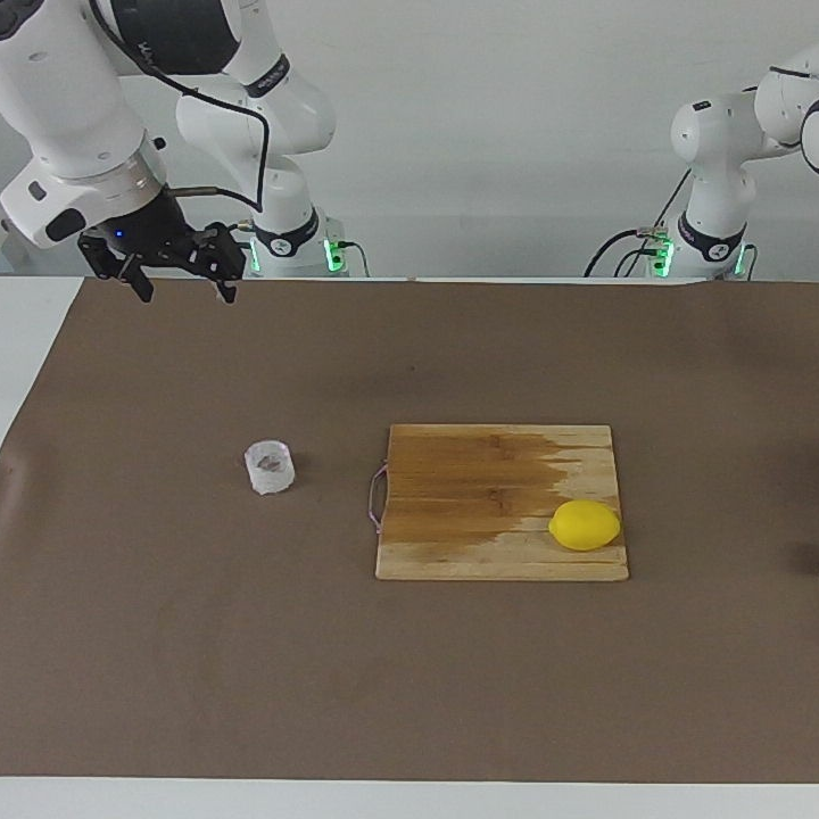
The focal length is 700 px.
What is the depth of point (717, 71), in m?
1.60
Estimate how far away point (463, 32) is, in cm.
151.1
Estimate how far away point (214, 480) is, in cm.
99.8
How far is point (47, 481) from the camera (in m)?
0.99
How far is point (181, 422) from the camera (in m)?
1.06
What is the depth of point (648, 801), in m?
0.77
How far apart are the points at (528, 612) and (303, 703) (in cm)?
29.2
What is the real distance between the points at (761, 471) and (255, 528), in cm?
72.4
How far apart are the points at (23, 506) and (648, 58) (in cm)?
148.6
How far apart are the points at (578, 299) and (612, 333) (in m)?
0.10
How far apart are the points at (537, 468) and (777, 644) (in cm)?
38.0
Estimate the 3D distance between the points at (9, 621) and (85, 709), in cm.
16.4
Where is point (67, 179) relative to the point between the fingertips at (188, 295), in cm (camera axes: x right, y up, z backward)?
-0.5, 5.7, 21.2
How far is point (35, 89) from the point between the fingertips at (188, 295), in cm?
29.6
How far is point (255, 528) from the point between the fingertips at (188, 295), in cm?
34.6
